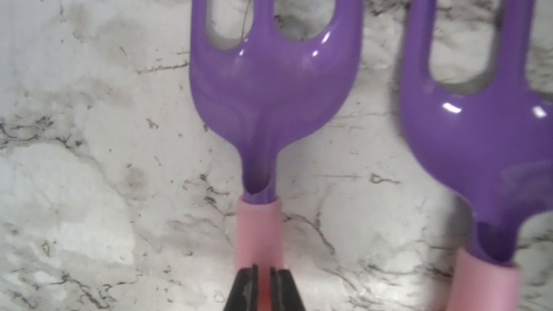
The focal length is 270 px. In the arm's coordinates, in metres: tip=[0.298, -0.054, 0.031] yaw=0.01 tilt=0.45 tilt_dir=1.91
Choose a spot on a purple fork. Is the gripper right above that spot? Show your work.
Purple fork: at (518, 128)
Where the gripper would land: (269, 246)
Offset right in the picture ≈ 0.086 m
Offset up in the picture ≈ 0.049 m
Picture right, in the arm's axes = (cos(yaw), sin(yaw)) = (cos(0.01), sin(0.01)) = (1.000, 0.010)
Picture up, in the arm's axes = (-sin(yaw), cos(yaw)) = (-0.010, 1.000)
Move = offset right × picture right + offset up × picture up = 0.086 × (1.000, 0.010) + 0.049 × (-0.010, 1.000) = (0.086, 0.050) m
New position = tip + move = (0.298, -0.054) + (0.086, 0.050) = (0.384, -0.004) m
Length of the move = √(0.086² + 0.050²) = 0.099 m
Lined up (within 0.02 m)? 0.099 ≥ 0.02, so no
